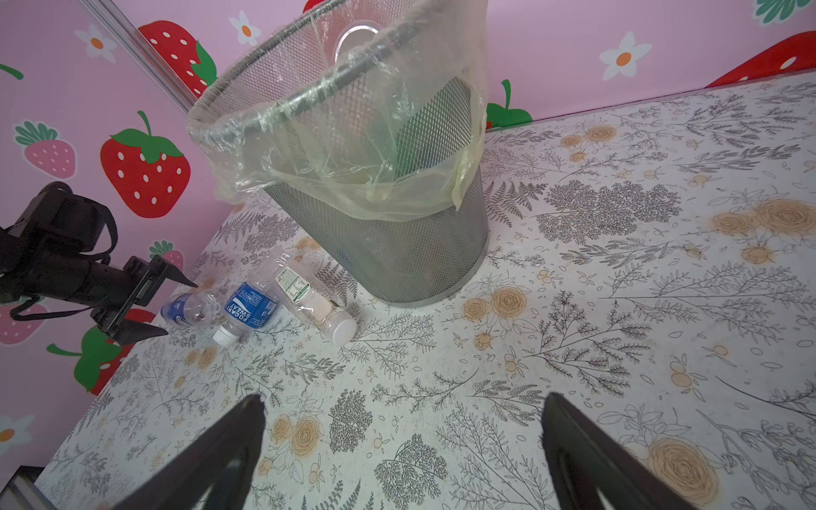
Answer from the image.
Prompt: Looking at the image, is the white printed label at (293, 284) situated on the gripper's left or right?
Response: left

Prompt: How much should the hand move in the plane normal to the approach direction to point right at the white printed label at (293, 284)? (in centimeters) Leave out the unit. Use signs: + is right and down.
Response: [-15.7, 14.5]

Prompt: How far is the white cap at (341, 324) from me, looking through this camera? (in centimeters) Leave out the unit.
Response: 36.7

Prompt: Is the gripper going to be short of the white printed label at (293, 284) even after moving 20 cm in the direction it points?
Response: yep

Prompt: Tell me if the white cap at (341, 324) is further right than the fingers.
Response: nope

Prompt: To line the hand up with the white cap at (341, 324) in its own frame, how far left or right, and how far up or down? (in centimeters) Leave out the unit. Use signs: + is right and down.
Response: [-7.6, 15.9]

